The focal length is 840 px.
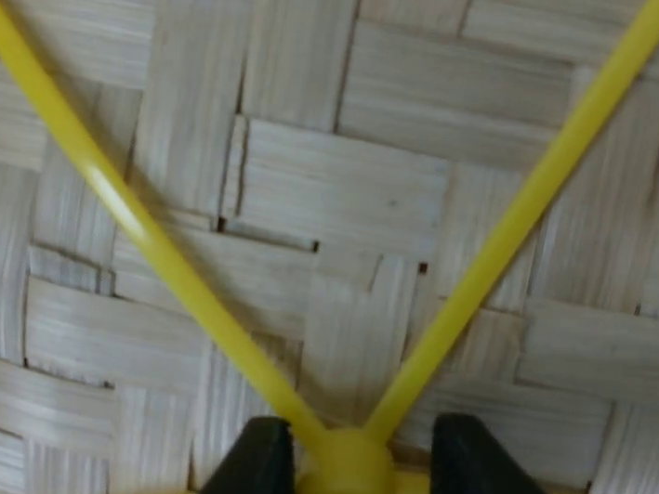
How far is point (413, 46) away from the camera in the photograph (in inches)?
4.49

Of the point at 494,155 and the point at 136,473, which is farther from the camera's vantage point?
the point at 136,473

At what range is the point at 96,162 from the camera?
0.12 meters

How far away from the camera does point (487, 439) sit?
0.345 feet

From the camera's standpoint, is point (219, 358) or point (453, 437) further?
point (219, 358)

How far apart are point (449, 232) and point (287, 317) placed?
0.086ft

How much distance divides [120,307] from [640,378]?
0.255 feet

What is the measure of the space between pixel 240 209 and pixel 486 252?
0.04m

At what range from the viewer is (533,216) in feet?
0.38

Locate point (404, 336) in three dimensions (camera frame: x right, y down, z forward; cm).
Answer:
(1.1, 1.3, 12.1)

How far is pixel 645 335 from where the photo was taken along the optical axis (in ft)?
0.40

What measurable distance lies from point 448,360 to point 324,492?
0.085 ft

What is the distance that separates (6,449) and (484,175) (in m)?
0.09

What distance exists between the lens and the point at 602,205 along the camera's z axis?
11.6 centimetres

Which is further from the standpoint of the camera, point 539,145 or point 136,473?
point 136,473

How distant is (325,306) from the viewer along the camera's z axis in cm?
12.1

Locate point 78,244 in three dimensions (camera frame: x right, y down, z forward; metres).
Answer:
(-0.038, 0.000, 0.127)

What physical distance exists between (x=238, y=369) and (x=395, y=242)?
0.096 ft

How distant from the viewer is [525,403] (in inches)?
4.84

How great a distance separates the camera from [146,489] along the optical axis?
137 millimetres

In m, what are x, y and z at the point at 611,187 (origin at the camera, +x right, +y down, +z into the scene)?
(0.039, -0.008, 0.116)
